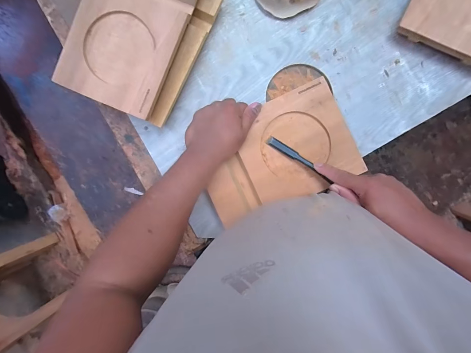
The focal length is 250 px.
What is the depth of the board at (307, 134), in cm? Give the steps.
Endpoints: (207, 191), (348, 127)
Real span ≈ 25.8 cm
Span in the image = √((348 − 207)² + (191 − 127)²) = 155 px
Distance from the camera = focal length × real span / span in the image = 250 × 25.8 / 155 = 41.6 cm
